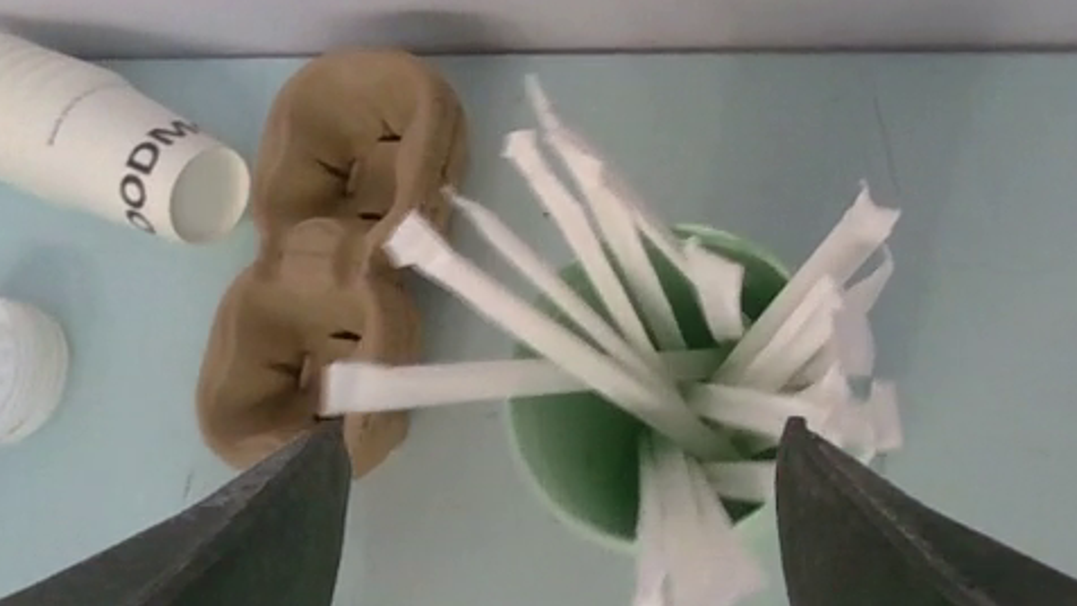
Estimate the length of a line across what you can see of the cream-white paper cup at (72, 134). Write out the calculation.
Actual size ≈ 8.4 cm
Edge pixels: (49, 200), (97, 66)
Size in pixels = √((97 - 49)² + (200 - 66)²) = 142 px
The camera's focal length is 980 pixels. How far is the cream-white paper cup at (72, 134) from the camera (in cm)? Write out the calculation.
Distance = focal length × actual size / size in pixels = 980 × 8.4 / 142 = 58.0 cm
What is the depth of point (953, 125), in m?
0.436
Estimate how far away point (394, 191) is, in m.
0.498
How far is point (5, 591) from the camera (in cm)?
59.8
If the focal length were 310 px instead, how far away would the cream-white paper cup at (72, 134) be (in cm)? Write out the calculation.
Distance = focal length × actual size / size in pixels = 310 × 8.4 / 142 = 18.3 cm
